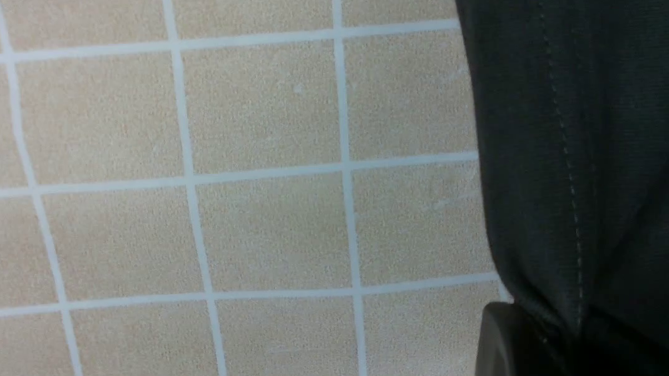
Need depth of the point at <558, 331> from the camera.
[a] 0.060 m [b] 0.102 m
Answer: b
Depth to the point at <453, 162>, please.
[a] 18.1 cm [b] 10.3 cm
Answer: a
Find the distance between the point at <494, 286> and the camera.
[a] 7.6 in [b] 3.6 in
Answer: a
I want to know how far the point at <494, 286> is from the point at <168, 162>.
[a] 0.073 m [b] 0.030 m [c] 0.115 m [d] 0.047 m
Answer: c
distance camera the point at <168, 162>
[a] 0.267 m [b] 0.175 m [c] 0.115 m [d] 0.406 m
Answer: b
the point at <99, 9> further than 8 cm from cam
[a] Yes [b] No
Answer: a
